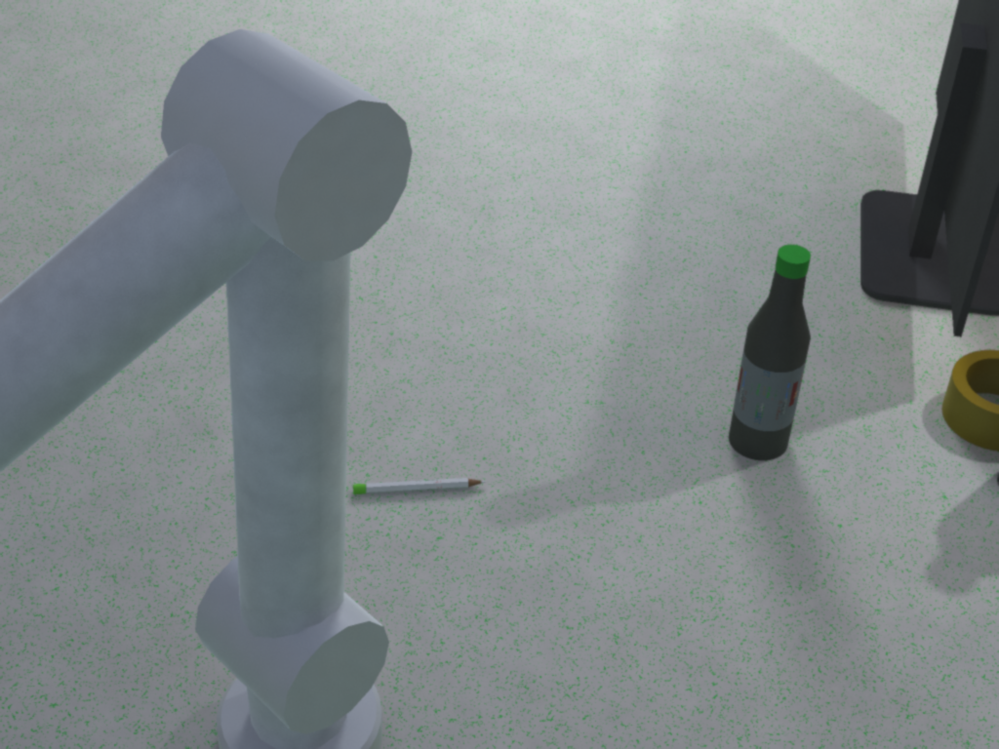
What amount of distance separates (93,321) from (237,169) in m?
0.122

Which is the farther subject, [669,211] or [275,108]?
[669,211]

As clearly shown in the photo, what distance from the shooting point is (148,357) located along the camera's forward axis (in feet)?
5.178

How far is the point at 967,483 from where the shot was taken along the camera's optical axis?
147.0 cm

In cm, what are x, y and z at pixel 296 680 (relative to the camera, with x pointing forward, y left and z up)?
(106.9, 14.5, -21.8)

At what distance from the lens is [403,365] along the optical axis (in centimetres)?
158.1

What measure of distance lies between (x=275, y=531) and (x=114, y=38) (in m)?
1.288

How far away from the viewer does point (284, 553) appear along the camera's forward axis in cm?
103.0

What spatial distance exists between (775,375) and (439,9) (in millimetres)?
1012

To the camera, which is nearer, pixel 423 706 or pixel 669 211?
pixel 423 706

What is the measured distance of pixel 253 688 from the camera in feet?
3.625

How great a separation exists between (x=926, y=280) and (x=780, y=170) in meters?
0.273

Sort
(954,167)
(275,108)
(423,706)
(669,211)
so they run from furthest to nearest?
(669,211), (954,167), (423,706), (275,108)

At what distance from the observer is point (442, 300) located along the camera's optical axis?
1667mm

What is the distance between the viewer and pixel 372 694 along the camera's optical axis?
47.72 inches

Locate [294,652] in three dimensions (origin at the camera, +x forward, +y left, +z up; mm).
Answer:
(1073, 147, -199)

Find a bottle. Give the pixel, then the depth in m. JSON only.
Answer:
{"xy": [773, 363], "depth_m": 1.405}

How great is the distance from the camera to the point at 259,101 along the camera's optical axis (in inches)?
32.69
